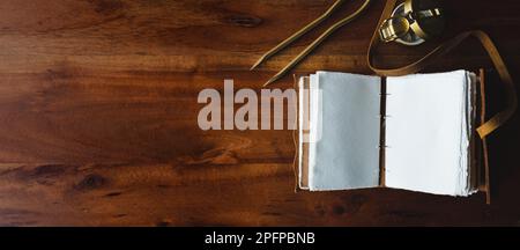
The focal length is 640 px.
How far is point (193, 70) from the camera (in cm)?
88.0
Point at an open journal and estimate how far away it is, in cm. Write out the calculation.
Pixel: (387, 133)
Opposite edges: (299, 131), (473, 133)
Apparent size = sqrt((473 - 299)**2 + (133 - 131)**2) = 174 px
Actual size ~ 22.9 cm
Depth = focal length * actual size / apparent size = 640 * 22.9 / 174 = 84.2 cm
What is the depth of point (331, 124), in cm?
84.0
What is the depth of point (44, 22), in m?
0.883
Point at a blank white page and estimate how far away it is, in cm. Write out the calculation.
Pixel: (429, 133)
Opposite edges: (428, 192), (429, 74)
Apparent size = sqrt((429 - 428)**2 + (192 - 74)**2) = 118 px
Actual size ~ 15.4 cm
Depth = focal length * actual size / apparent size = 640 * 15.4 / 118 = 83.5 cm
